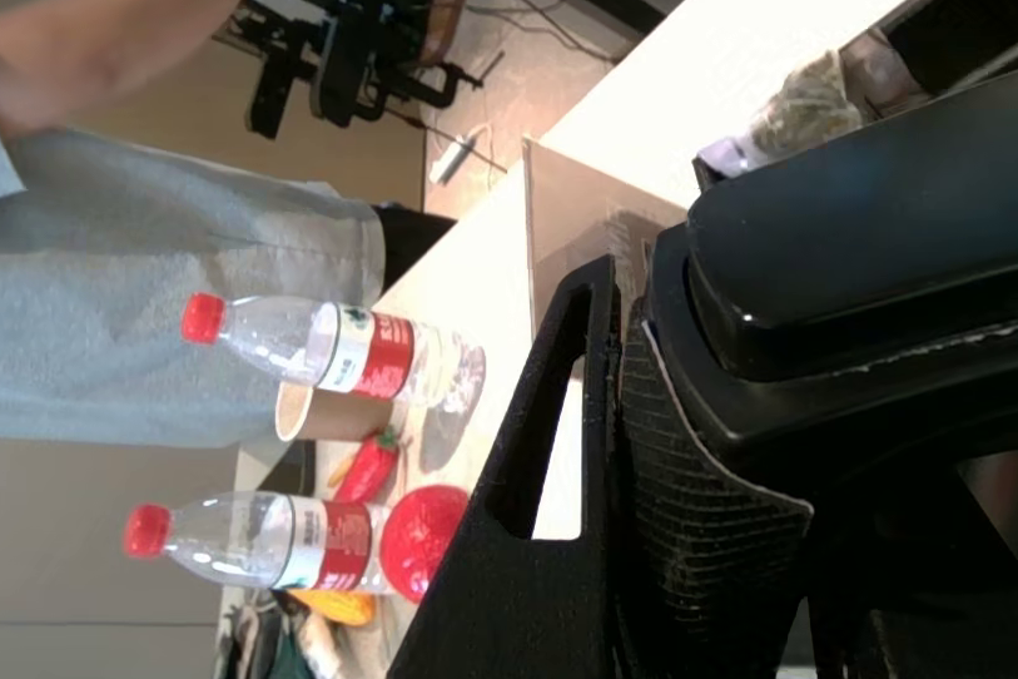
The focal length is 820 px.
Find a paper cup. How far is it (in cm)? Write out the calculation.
Position in the image: (318, 415)
Edges: (274, 410), (381, 428)
Apparent span = sqrt((381 - 274)^2 + (428 - 410)^2) = 109 px
Real span: about 9.7 cm
Distance from the camera = focal length * real span / apparent span = 820 * 9.7 / 109 = 73.0 cm
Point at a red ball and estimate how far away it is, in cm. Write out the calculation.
Position in the image: (418, 530)
Edges: (392, 586), (440, 484)
Apparent span = sqrt((440 - 392)^2 + (586 - 484)^2) = 113 px
Real span: about 7.2 cm
Distance from the camera = focal length * real span / apparent span = 820 * 7.2 / 113 = 52.2 cm
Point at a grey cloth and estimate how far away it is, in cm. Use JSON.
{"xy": [23, 254], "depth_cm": 75.1}
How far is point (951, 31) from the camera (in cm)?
28.8
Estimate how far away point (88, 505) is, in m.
1.82
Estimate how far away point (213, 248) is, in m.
0.86
